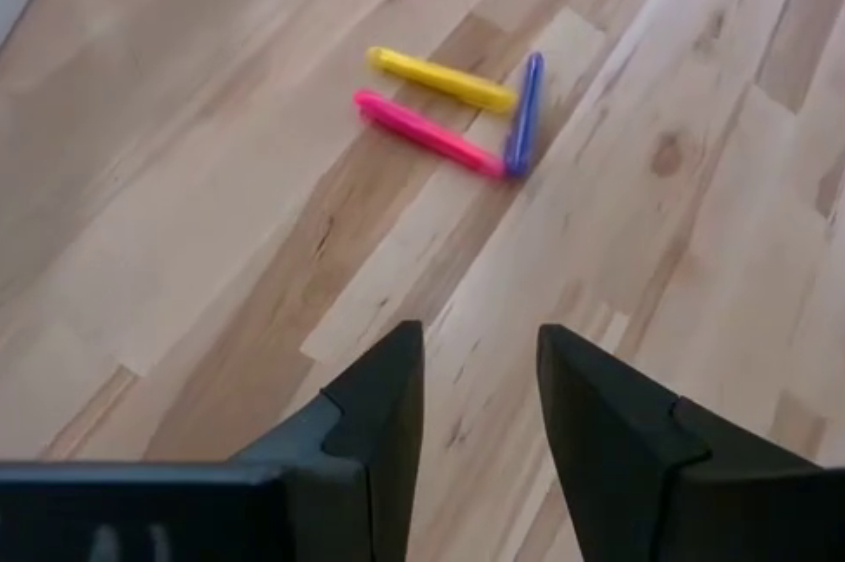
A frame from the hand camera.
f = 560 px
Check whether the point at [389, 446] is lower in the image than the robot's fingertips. Yes.
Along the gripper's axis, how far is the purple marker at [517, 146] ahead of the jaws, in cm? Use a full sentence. The remaining forward travel before the fingers are even with the purple marker at [517, 146] is 22.0 cm.
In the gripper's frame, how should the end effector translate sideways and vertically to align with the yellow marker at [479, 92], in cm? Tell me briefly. Go 1.2 cm right and 3.3 cm up.
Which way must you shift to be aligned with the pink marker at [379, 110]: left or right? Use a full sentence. Aligning the TCP with the pink marker at [379, 110] requires a shift to the left.
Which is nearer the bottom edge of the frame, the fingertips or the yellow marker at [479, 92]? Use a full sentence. The fingertips are nearer the bottom of the frame than the yellow marker at [479, 92].
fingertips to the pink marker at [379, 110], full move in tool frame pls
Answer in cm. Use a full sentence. Move the gripper 4.3 cm left, 2.6 cm up and 21.1 cm forward.
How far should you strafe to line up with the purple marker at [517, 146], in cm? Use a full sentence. Compared with the fingertips, the purple marker at [517, 146] sits off to the side by 3.3 cm right.
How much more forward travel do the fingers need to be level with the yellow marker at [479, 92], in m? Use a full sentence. The remaining forward travel before the fingers are even with the yellow marker at [479, 92] is 0.234 m.
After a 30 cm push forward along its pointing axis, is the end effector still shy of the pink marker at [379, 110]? No
